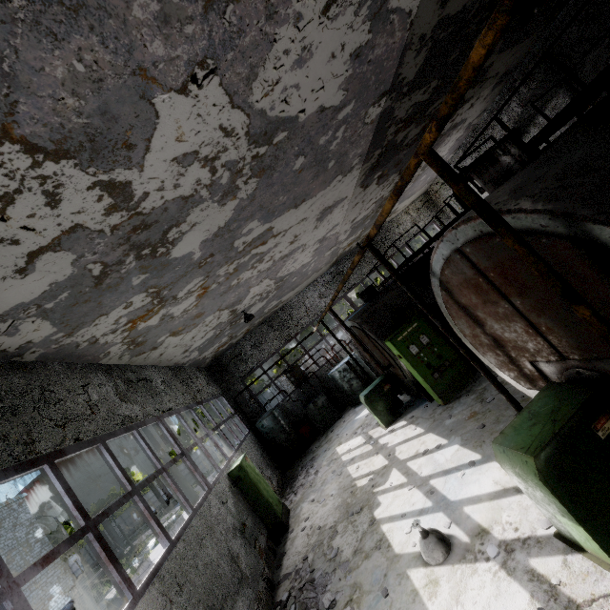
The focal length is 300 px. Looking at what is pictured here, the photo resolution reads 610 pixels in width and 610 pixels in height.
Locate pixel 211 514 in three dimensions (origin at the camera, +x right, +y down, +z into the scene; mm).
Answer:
(-2239, 4989, 7273)

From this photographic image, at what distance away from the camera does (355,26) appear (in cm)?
451

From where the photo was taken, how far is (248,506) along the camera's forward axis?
30.6 ft

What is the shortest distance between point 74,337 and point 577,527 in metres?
8.13

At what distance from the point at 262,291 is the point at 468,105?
34.9ft

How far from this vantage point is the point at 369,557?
5855 mm

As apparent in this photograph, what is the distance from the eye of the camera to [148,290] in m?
6.48

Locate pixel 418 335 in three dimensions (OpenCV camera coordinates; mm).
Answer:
(3457, 911, 9258)

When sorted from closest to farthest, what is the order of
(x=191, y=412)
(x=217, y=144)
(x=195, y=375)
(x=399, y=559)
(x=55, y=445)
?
(x=217, y=144), (x=55, y=445), (x=399, y=559), (x=191, y=412), (x=195, y=375)

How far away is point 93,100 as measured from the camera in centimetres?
298

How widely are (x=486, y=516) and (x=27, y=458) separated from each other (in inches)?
269

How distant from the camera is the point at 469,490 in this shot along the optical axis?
17.9ft

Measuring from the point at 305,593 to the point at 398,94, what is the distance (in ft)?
35.7

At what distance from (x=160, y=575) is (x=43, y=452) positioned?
8.68 ft

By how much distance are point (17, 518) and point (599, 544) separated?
136 ft

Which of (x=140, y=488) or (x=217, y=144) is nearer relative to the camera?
(x=217, y=144)

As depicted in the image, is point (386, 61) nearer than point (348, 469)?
Yes

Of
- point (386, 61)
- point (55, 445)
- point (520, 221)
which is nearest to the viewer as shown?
point (520, 221)

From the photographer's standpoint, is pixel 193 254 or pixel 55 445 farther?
pixel 193 254

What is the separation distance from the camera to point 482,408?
7.36 metres

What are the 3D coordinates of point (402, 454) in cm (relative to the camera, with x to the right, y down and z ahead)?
(265, 405, 828)

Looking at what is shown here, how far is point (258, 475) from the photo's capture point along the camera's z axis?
34.8ft

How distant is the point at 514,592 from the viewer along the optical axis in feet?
11.8
